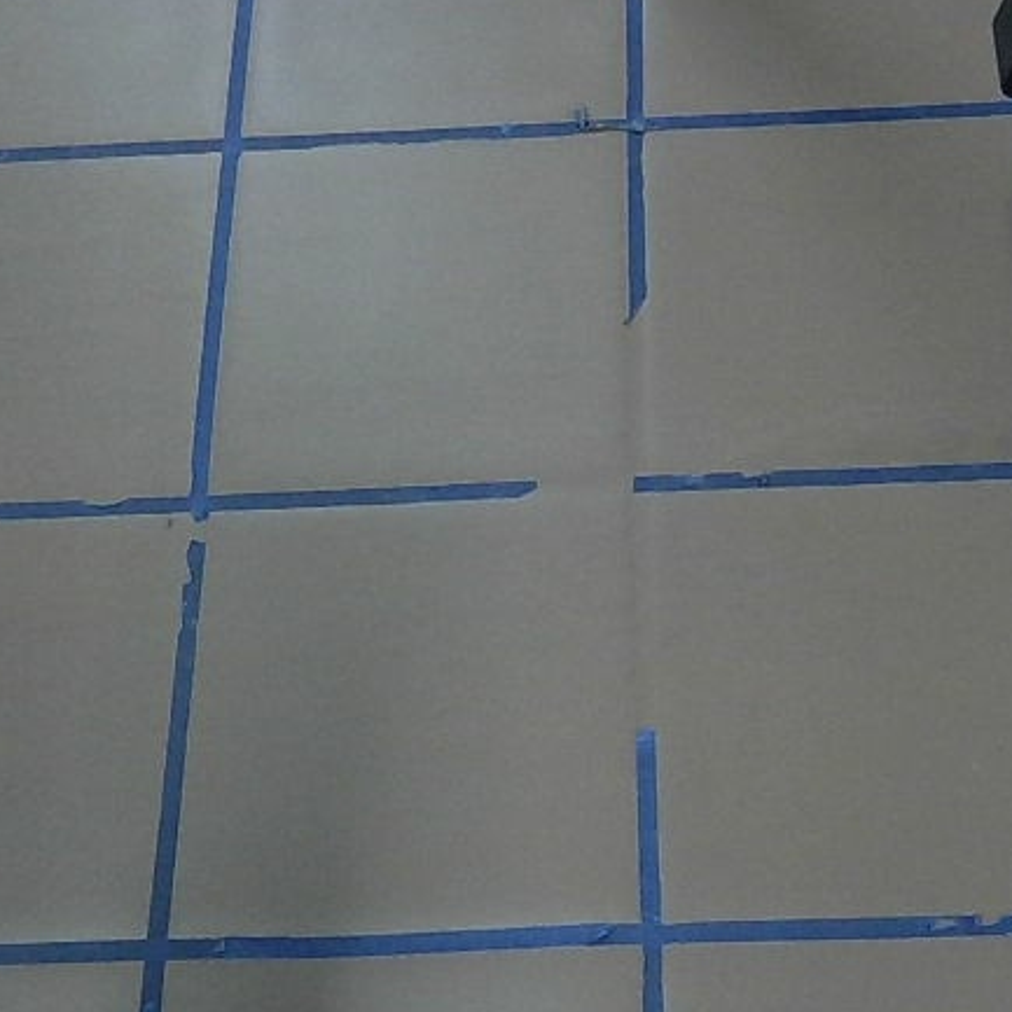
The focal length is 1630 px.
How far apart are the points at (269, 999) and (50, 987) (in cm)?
11.0
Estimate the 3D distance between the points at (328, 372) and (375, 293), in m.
0.06
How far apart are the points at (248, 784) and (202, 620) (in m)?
0.09
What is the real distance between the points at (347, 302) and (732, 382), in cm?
22.8
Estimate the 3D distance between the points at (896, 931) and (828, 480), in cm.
23.8
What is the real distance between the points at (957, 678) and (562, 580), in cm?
21.0
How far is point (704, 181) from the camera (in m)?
0.96
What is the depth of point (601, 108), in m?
0.99
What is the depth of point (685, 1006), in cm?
77.1
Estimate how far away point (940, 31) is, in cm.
99.6
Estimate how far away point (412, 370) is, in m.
0.92
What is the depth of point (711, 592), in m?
0.86
